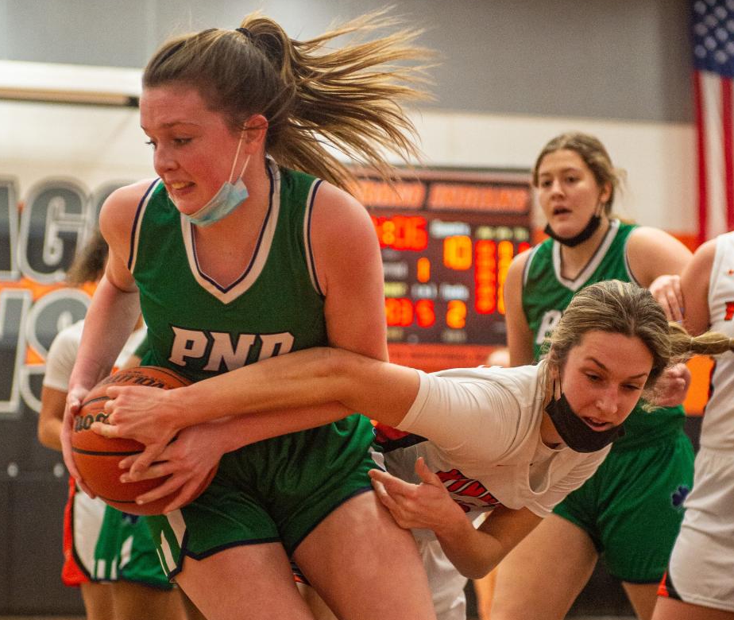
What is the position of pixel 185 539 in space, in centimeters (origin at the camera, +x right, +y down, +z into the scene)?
(-45, 57, 234)

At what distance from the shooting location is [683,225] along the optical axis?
7.71m

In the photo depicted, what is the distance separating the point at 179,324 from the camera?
2385 mm

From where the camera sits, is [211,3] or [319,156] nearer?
[319,156]

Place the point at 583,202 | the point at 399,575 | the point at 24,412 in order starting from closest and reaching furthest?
the point at 399,575 < the point at 583,202 < the point at 24,412

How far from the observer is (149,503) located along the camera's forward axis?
91.6 inches

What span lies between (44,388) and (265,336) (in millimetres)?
1948

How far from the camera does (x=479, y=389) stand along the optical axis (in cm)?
252

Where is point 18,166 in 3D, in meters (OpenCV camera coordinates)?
(-2.57, -1.06, 7.01)

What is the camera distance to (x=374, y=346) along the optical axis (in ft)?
7.95

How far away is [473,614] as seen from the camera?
6804 mm

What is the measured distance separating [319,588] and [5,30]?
6.16 metres

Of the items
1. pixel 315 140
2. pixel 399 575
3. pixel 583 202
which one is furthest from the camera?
pixel 583 202

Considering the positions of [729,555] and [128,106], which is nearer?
[729,555]

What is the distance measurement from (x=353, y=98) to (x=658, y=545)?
2.00 metres

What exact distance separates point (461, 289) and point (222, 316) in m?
4.57

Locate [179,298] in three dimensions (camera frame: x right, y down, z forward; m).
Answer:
(-0.47, -0.03, 2.36)

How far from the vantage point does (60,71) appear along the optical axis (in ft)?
23.0

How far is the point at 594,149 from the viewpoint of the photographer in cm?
387

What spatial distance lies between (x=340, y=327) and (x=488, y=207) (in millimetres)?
4626

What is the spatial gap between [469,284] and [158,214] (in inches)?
180

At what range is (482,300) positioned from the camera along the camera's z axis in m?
6.81

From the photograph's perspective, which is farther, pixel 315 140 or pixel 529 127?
pixel 529 127
